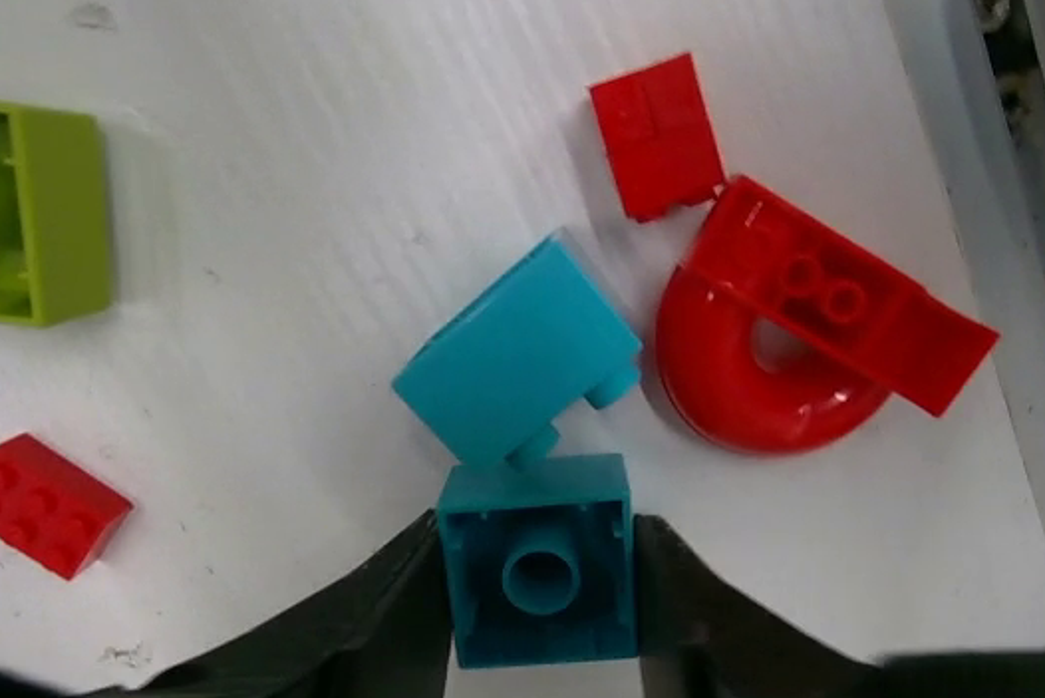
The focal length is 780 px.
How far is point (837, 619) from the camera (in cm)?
15.7
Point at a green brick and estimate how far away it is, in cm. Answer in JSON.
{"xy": [20, 229], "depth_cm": 11.7}
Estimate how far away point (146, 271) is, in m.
0.14
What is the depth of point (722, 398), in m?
0.13
